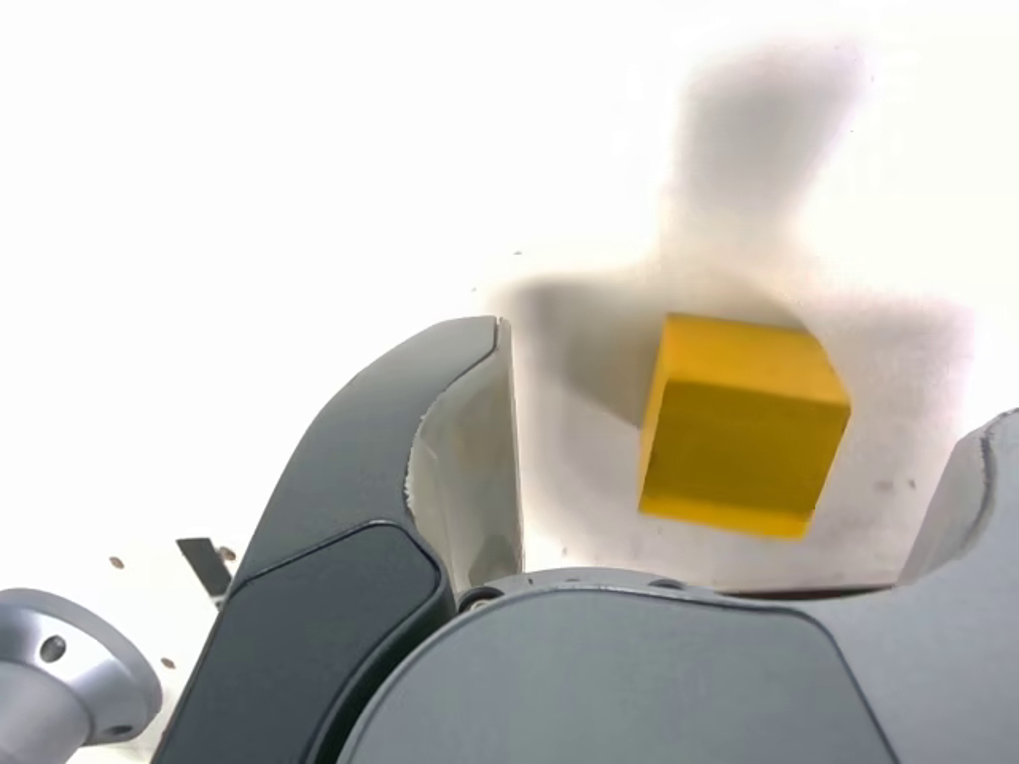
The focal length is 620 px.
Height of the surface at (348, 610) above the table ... 0.127 meters
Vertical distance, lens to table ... 0.170 meters
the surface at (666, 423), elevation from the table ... 0.038 meters
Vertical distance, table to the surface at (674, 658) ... 0.131 meters
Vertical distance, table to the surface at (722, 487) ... 0.040 meters
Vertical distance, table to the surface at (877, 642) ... 0.126 meters
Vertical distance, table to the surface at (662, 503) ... 0.040 meters
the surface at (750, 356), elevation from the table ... 0.021 meters
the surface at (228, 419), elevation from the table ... 0.000 meters
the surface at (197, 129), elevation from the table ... 0.000 meters
